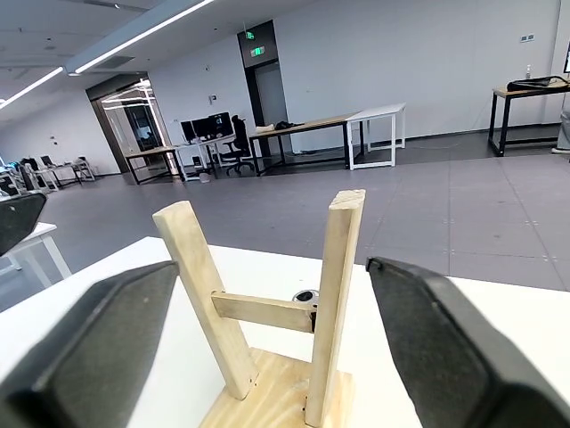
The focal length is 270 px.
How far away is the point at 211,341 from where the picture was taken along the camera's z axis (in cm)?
21.8

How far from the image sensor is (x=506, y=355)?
0.051 metres

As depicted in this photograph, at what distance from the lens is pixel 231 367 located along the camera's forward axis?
8.86 inches

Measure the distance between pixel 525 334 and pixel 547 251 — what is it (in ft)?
4.489

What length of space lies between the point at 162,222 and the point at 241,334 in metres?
0.119

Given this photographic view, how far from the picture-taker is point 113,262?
0.669 meters

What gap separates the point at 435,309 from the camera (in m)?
0.063

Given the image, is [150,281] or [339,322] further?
[339,322]

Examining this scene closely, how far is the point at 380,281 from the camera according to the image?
9.2cm

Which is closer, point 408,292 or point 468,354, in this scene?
point 468,354

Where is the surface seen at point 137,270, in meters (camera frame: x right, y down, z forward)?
(-0.043, 0.011, 0.080)

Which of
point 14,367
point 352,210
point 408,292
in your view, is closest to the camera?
point 14,367

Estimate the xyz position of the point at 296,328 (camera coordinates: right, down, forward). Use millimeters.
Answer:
(10, 66, 189)

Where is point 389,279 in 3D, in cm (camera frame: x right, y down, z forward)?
(3.4, 1.4, 8.6)

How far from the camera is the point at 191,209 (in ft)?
0.646

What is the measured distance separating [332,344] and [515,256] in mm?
1521

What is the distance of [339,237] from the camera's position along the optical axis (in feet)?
0.474

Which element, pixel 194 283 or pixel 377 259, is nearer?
pixel 377 259

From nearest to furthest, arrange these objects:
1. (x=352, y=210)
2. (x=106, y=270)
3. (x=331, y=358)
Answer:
1. (x=352, y=210)
2. (x=331, y=358)
3. (x=106, y=270)

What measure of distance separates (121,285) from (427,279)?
78 millimetres

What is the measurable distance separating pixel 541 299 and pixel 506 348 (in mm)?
371

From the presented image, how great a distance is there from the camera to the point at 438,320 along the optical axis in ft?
0.203

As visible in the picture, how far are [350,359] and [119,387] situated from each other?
0.263 m
